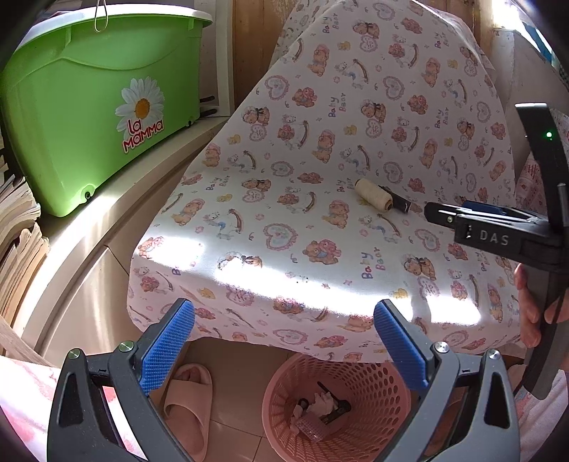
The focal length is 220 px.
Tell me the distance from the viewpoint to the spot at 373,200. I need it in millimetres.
236 mm
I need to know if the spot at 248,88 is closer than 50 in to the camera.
yes
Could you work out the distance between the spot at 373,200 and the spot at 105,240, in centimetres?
34 cm
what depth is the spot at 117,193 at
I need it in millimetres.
231 mm
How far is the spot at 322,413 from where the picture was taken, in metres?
0.38 m
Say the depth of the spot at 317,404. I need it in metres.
0.40 m
